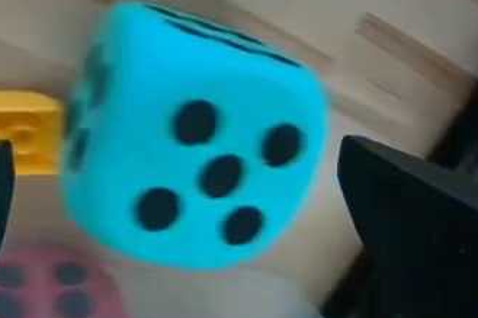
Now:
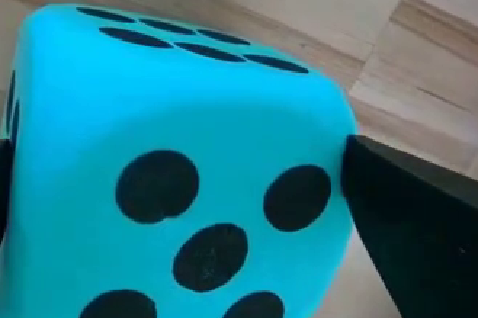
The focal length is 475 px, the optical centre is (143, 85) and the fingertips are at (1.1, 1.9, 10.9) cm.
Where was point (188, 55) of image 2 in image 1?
[222, 45]
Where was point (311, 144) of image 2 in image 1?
[294, 110]
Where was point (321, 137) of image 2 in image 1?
[302, 107]
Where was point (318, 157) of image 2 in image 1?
[298, 120]
